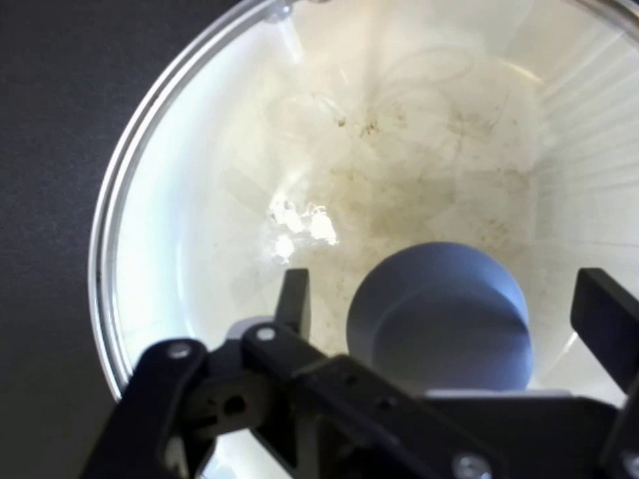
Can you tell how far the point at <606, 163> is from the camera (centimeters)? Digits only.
22.8
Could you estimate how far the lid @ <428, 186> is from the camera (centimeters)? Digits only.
25.9
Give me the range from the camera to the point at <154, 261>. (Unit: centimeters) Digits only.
23.9
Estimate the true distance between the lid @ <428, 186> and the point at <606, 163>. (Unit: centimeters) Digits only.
8.6
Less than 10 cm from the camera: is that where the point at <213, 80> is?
no
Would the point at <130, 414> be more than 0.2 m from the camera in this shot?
no
